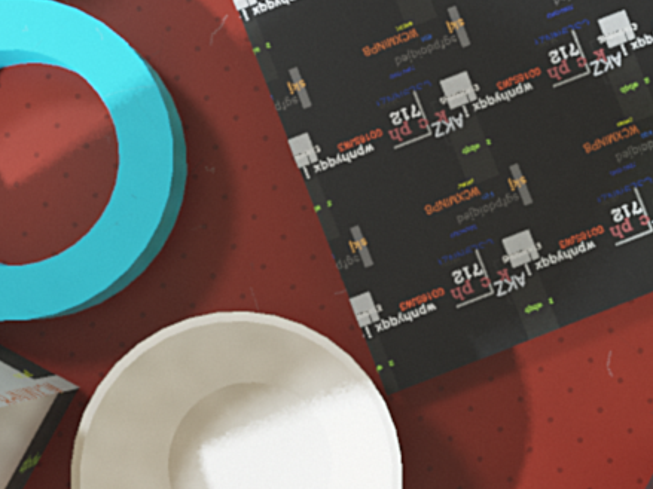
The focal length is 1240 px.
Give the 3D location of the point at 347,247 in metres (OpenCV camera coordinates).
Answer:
(0.008, 0.001, 0.447)

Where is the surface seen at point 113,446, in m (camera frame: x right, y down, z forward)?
(-0.074, 0.071, 0.441)

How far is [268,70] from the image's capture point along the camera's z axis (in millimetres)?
452

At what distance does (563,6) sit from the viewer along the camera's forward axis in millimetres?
444

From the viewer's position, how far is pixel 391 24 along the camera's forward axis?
44.9 cm

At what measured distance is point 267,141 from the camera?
0.461 metres

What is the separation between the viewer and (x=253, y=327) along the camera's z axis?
431 mm

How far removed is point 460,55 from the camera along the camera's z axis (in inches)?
17.59

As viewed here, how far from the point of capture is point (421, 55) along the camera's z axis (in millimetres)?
448

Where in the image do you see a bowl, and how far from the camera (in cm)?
(235, 474), 45.2 cm

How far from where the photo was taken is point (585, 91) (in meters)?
0.442
